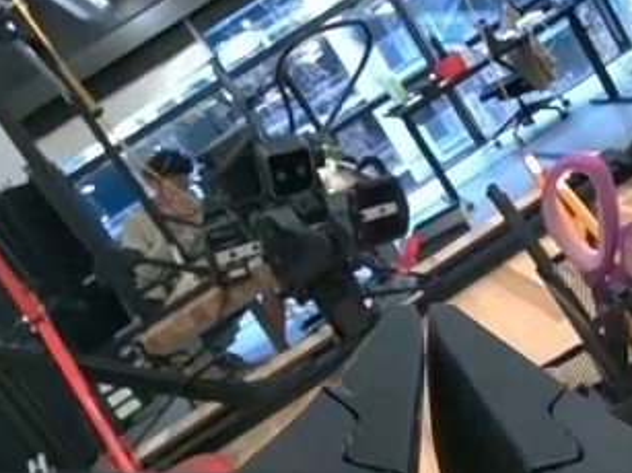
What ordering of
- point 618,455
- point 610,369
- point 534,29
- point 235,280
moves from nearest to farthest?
1. point 618,455
2. point 610,369
3. point 235,280
4. point 534,29

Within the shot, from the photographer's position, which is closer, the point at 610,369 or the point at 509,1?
the point at 610,369

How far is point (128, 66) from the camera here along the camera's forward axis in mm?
3939

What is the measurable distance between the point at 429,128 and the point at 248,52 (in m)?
1.15

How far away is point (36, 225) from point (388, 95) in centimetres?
216.6

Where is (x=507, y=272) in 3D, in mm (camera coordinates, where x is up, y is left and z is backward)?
(-39, -208, -710)

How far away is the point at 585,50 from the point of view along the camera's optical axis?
3.93 m

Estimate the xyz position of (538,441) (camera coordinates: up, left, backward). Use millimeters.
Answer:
(-20, -21, -62)

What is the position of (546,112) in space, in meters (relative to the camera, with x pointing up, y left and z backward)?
(0.765, -1.420, -3.992)

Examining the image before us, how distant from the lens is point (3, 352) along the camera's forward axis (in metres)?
0.72

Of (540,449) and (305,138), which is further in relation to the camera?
(305,138)

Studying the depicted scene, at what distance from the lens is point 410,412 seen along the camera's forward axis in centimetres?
6.9

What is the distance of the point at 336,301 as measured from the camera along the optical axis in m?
0.75

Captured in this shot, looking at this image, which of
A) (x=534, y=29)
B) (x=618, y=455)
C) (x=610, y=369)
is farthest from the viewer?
(x=534, y=29)

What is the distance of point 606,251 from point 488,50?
3.82 m

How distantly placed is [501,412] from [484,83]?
4066mm

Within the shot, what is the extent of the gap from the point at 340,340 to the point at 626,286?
464mm

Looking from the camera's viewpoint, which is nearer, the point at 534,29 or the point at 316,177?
the point at 316,177

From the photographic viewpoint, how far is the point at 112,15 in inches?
153.39

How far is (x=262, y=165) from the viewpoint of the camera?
2.022 feet

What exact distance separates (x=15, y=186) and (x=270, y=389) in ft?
6.93

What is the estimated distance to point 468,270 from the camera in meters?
0.77

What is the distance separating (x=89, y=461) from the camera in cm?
74.2
